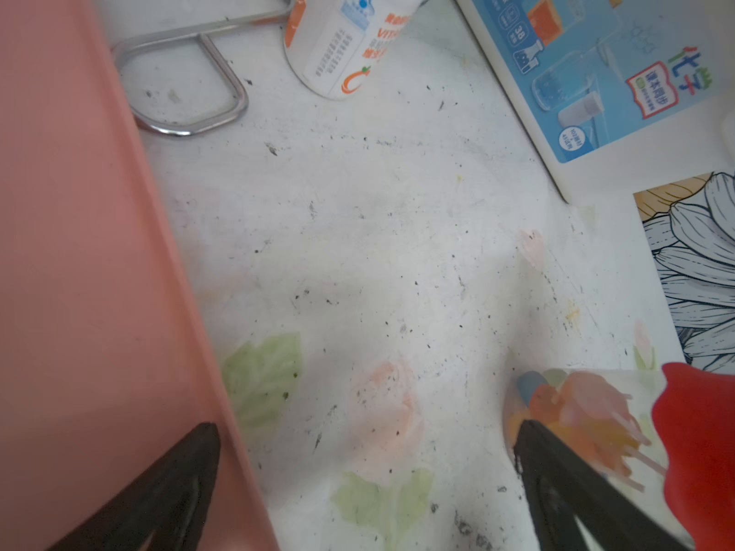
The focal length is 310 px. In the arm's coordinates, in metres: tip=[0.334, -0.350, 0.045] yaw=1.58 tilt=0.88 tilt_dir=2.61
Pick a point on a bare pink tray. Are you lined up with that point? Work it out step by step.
Bare pink tray: at (82, 379)
Where the gripper would land, going straight down: (318, 417)
Error right in the image: about -0.077 m
Error up in the image: about 0.017 m
Image right, in the arm's axes = (cos(yaw), sin(yaw)) = (cos(1.58), sin(1.58)) = (-0.009, 1.000)
Image up, in the arm's axes = (-sin(yaw), cos(yaw)) = (-1.000, -0.009)
Move = error right * image right + error up * image up = -0.077 * (-0.009, 1.000) + 0.017 * (-1.000, -0.009) = (-0.016, -0.077) m
Target = tip + move = (0.334, -0.350) + (-0.016, -0.077) = (0.318, -0.427) m
Distance to move = sqrt((-0.016)^2 + (-0.077)^2) = 0.079 m
Lined up (within 0.02 m)? 0.079 >= 0.02, so no
